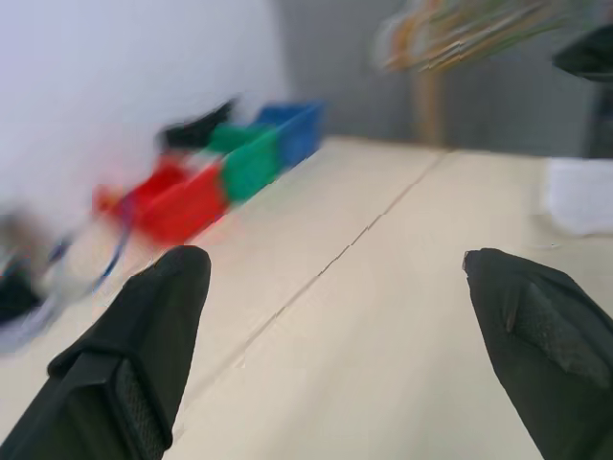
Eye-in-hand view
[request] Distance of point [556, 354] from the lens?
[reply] approx. 0.064m
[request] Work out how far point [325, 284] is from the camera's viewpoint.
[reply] approx. 0.369m
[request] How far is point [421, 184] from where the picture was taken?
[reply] approx. 0.499m
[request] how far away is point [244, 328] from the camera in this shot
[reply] approx. 0.337m
